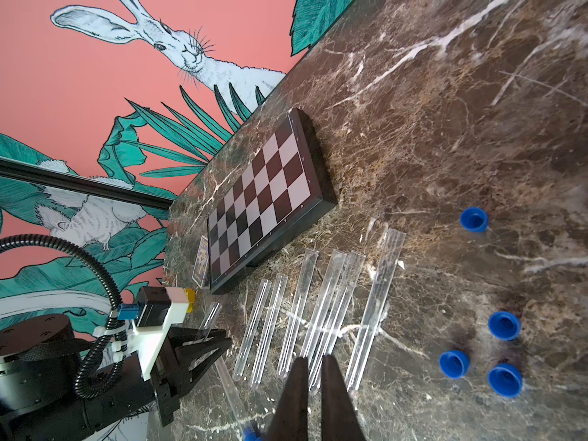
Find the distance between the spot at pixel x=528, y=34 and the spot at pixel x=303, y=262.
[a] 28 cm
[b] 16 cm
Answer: a
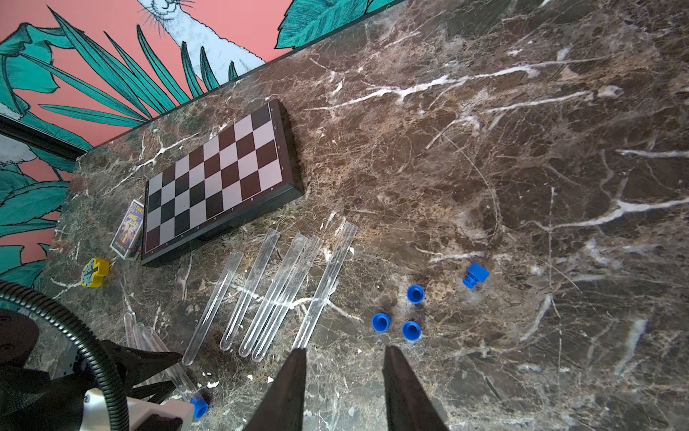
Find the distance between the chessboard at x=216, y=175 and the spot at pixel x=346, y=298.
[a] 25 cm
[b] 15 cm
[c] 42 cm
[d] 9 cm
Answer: a
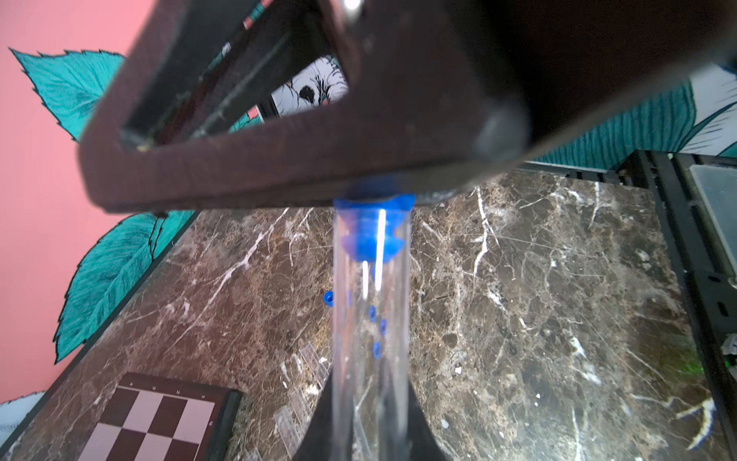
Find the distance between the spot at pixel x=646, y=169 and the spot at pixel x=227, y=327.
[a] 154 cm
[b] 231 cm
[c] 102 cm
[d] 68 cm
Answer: d
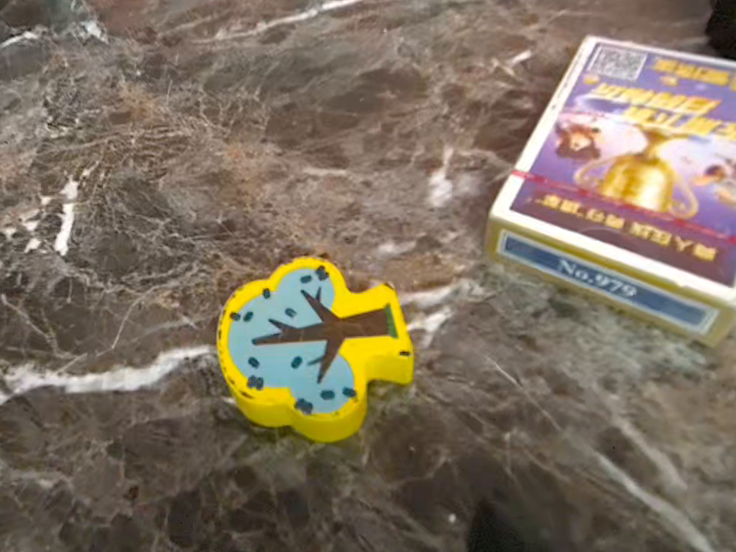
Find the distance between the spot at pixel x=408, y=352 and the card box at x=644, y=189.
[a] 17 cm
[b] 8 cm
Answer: b
